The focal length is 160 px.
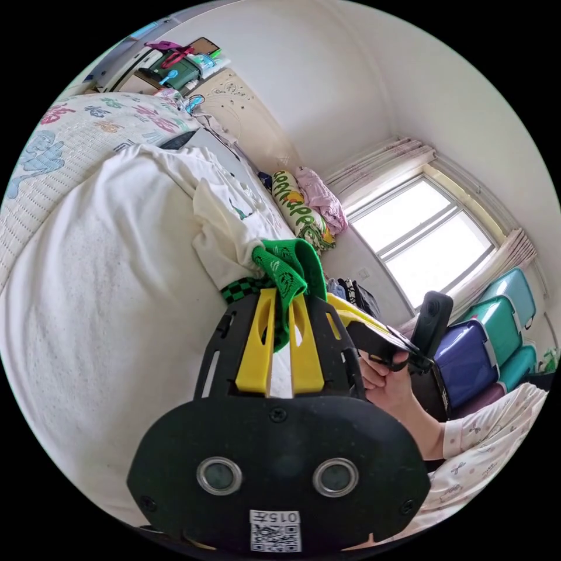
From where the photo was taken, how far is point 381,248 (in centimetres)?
204.6

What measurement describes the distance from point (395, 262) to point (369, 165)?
1630 mm

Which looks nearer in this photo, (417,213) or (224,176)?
(224,176)

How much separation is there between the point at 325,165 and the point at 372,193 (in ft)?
3.328

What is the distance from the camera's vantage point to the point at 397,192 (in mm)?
2034

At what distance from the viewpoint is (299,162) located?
224.9 centimetres

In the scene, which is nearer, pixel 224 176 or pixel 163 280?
pixel 163 280

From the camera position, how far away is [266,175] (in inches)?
79.95

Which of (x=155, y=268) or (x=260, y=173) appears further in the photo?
(x=260, y=173)

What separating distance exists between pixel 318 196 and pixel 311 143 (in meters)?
1.341

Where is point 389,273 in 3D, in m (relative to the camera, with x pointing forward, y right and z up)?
(1.685, 1.261, 0.150)

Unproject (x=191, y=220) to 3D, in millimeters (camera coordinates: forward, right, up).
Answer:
(252, -159, 116)

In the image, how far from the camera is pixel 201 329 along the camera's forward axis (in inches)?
6.61

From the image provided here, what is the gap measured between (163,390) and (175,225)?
0.223 m

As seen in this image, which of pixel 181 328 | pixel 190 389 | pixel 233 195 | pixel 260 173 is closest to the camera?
pixel 190 389

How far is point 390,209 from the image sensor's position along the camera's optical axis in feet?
6.878

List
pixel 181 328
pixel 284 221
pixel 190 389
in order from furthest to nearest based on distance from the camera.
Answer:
1. pixel 284 221
2. pixel 181 328
3. pixel 190 389

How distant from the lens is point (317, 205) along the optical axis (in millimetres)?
1659

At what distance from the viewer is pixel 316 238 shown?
6.042 ft

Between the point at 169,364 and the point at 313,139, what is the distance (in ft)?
10.102

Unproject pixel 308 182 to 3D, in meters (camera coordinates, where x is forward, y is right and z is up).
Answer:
(1.790, 0.328, 1.290)

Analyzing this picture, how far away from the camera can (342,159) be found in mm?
2329

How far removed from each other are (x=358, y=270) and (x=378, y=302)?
1.516 ft
